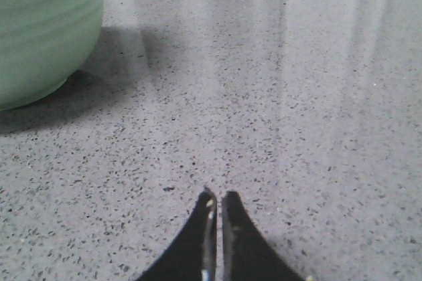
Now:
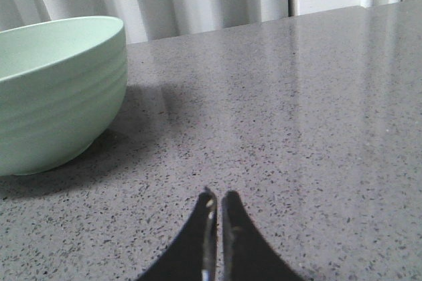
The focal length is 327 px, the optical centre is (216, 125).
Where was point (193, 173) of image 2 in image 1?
[173, 118]
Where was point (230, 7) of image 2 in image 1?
out of view
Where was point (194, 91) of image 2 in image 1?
[177, 36]
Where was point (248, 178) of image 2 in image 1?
[229, 126]
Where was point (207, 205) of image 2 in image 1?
on the gripper
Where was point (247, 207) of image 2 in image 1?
[227, 153]
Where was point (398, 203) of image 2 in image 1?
[380, 154]
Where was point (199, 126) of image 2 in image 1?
[181, 71]
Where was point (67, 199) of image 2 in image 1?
[36, 138]
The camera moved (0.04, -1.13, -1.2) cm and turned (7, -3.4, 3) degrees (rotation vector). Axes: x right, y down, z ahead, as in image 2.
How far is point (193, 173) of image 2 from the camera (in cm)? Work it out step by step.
In image 1: (173, 118)
Lens distortion: small
Corrected for the turn = (173, 118) rotated by (-7, 3.4, -3) degrees = (193, 160)
Disparity in y = 160 − 173 = -13 px
Pixels from centre = 160 − 125 = 35 px
Depth = (focal length × move down − pixels from centre × move ahead) ÷ disparity = (327 × (-1.13) − 35 × (-1.2)) ÷ (-13) = (-369.51 − (-42)) ÷ (-13) = -327.51 ÷ (-13) = 25.2 cm
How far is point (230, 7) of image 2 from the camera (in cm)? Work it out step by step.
In image 1: out of view, so can't triangulate
Depth by eye ≈ 60.5 cm
